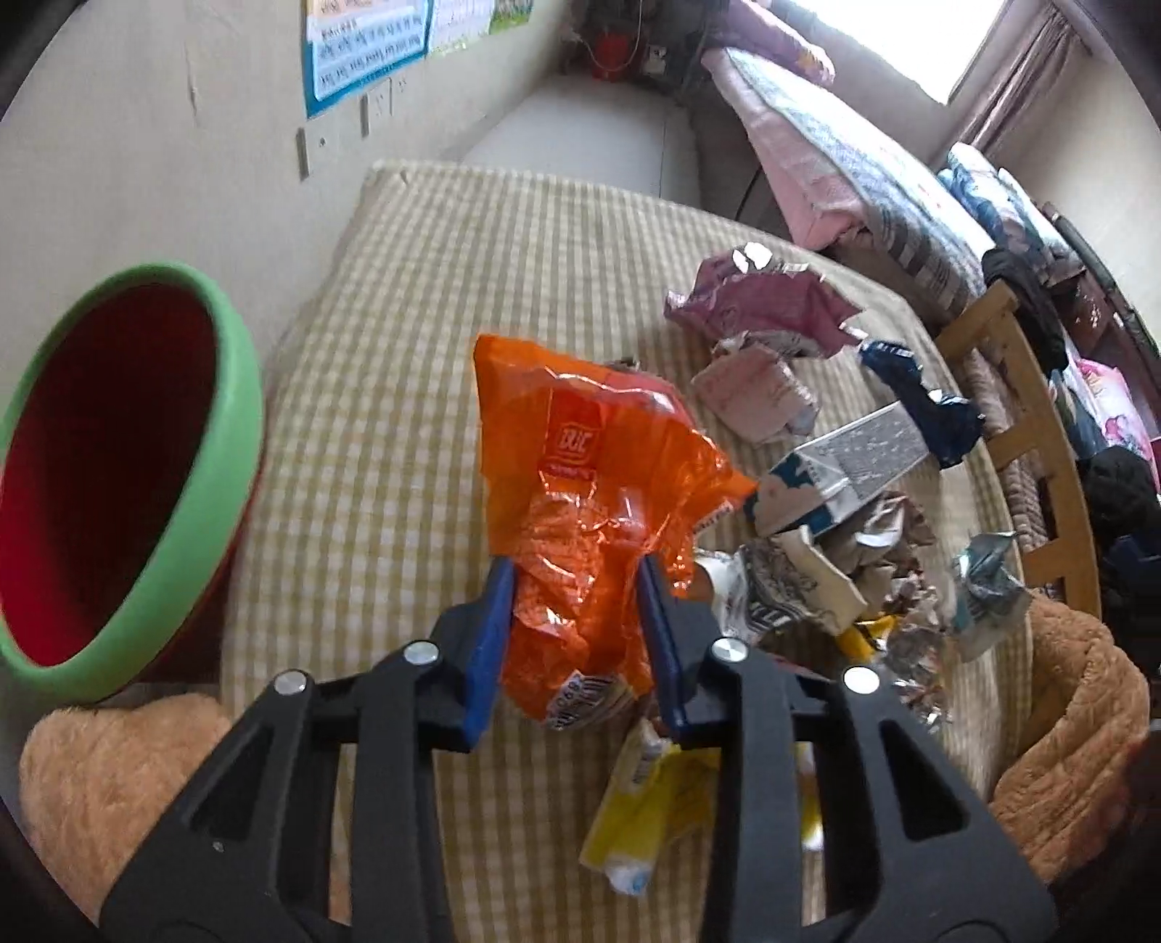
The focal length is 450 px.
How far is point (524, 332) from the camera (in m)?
0.230
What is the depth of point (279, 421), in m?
0.174
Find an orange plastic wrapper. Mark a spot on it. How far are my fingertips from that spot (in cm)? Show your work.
Where the fingertips would meet: at (577, 573), depth ≈ 13.1 cm
Orange plastic wrapper: at (581, 465), depth ≈ 13.6 cm
Forward = object depth - fingertip depth = 13.6 - 13.1 = 0.5 cm
Right of the fingertips ≈ 0.1 cm
Down from the fingertips ≈ -3.2 cm
Distance = √(forward² + right² + down²) = √(0.5² + 0.1² + (-3.2)²) = 3.2 cm
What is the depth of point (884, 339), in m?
0.338
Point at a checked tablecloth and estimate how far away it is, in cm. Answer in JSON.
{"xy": [407, 349], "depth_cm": 20.8}
